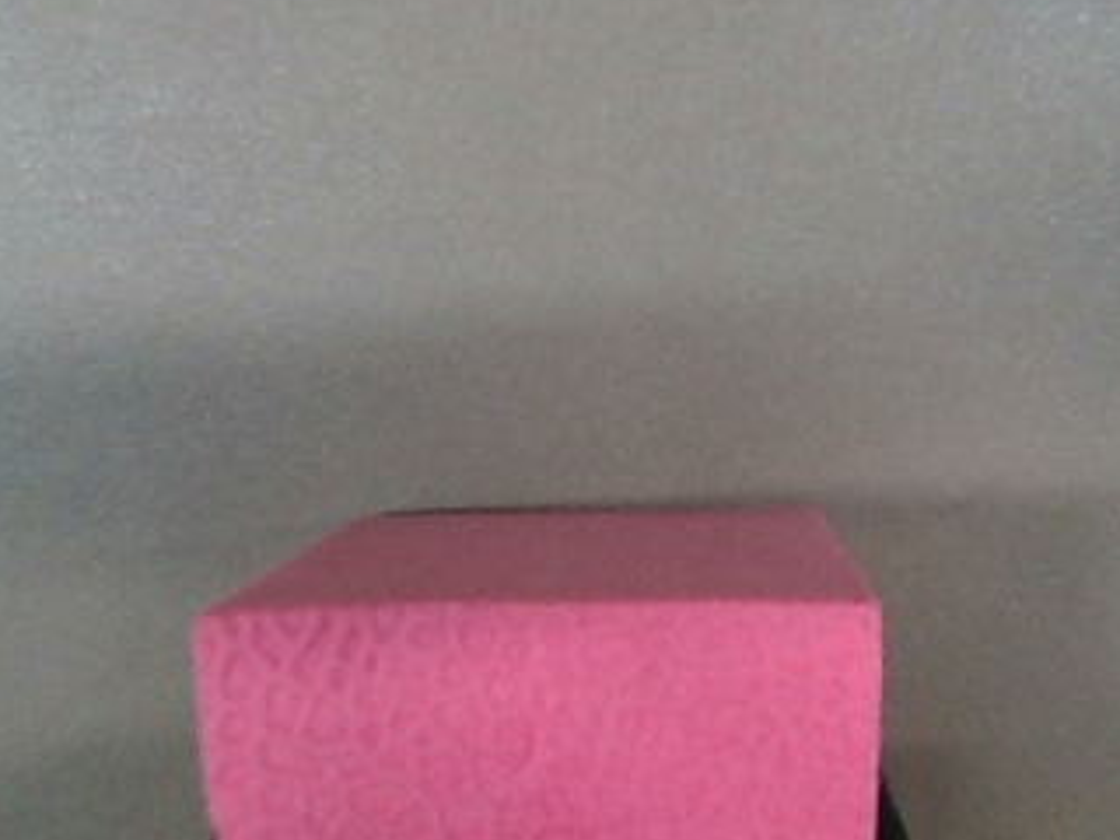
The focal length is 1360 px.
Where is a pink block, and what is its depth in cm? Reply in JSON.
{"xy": [544, 761], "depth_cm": 11.6}
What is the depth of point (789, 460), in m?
0.169
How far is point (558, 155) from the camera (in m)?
0.169
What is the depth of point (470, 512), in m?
0.173
